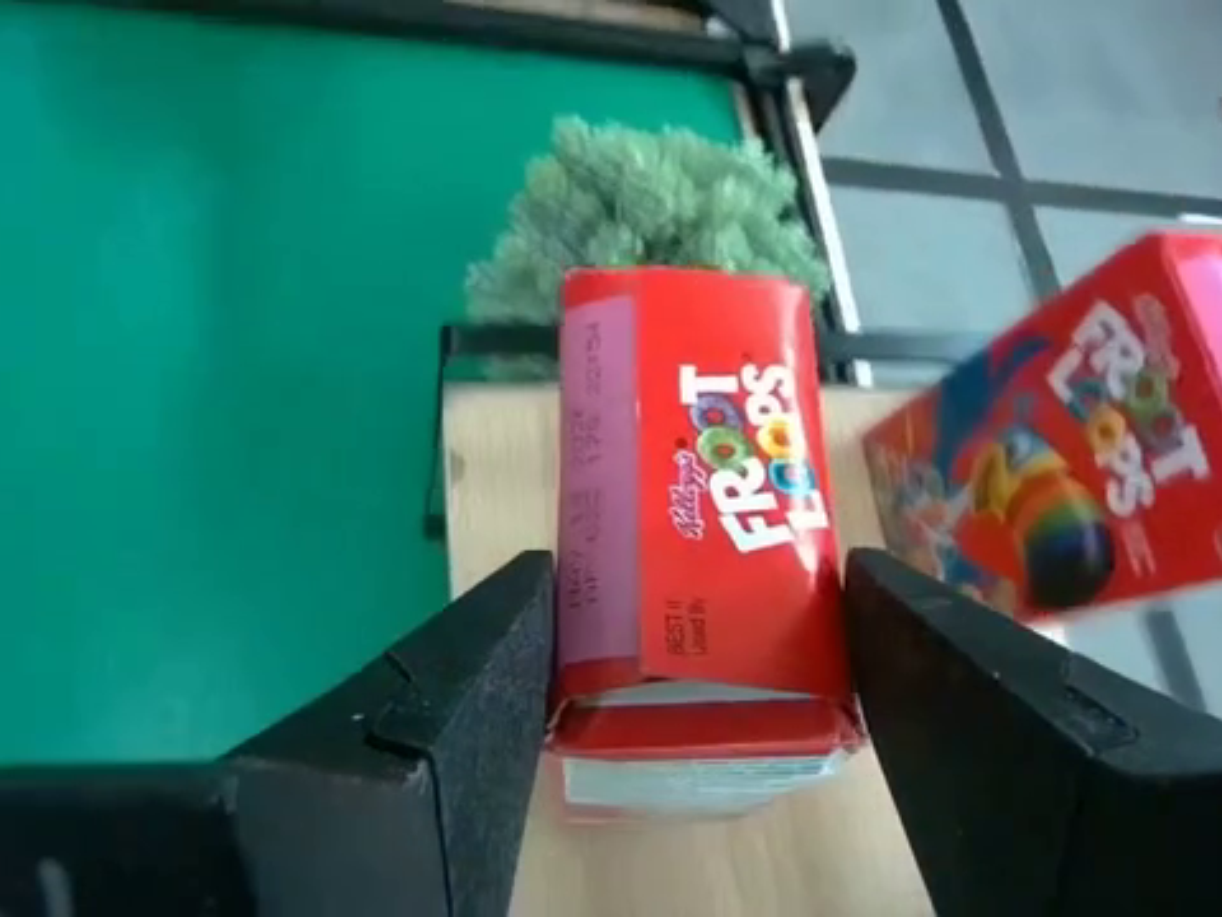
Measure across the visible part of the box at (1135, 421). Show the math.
True size ≈ 7.1 cm
Endpoints: (1108, 261), (1164, 590)
Apparent size = √((1164 - 1108)² + (590 - 261)²) = 334 px
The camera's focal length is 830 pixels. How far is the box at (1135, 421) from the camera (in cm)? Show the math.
Depth = focal length × true size / apparent size = 830 × 7.1 / 334 = 17.6 cm
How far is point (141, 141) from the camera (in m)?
0.401
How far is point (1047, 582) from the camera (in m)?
0.201
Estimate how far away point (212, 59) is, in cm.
42.9
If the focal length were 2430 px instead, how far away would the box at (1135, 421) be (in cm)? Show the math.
Depth = focal length × true size / apparent size = 2430 × 7.1 / 334 = 51.7 cm
